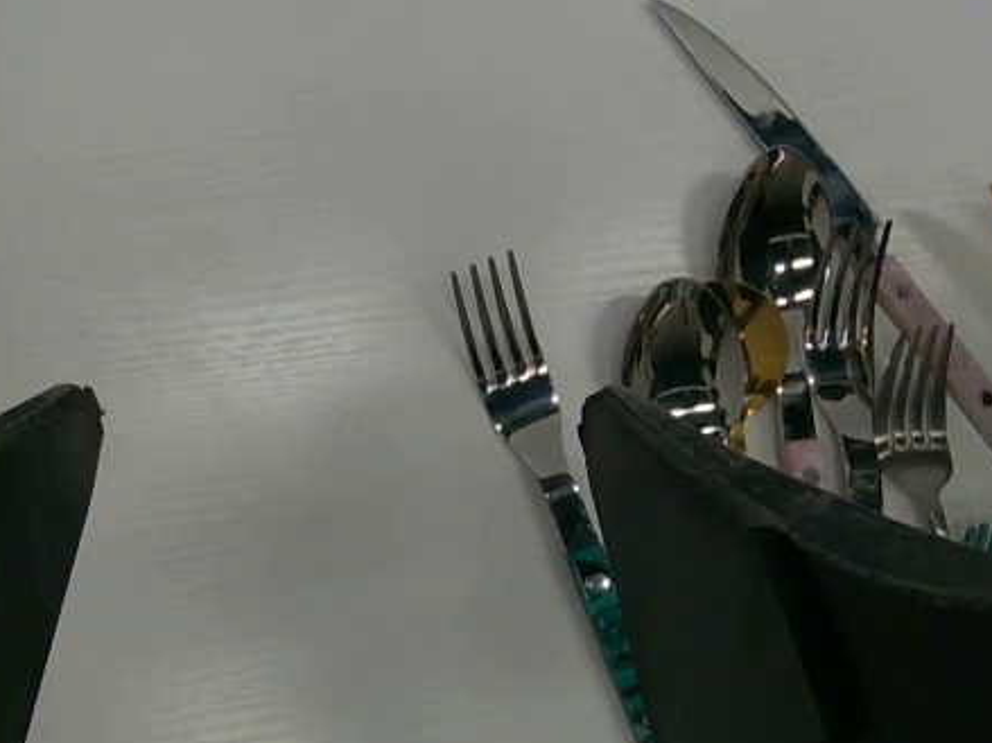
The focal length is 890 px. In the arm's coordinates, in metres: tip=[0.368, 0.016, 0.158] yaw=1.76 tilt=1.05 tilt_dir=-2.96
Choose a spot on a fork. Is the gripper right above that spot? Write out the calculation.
Fork: pixel (511, 380)
Going straight down, the gripper lands at: (348, 421)
Gap right in the picture: about 0.054 m
Gap up in the picture: about 0.013 m
Picture right, in the arm's axes = (cos(yaw), sin(yaw)) = (cos(1.76), sin(1.76)) = (-0.188, 0.982)
Picture up, in the arm's axes = (-sin(yaw), cos(yaw)) = (-0.982, -0.188)
Move = gap right * picture right + gap up * picture up = 0.054 * (-0.188, 0.982) + 0.013 * (-0.982, -0.188) = (-0.023, 0.051) m
New position = tip + move = (0.368, 0.016) + (-0.023, 0.051) = (0.345, 0.067) m
Length of the move = sqrt((-0.023)^2 + 0.051^2) = 0.056 m
Lined up (within 0.02 m)? 0.056 >= 0.02, so no
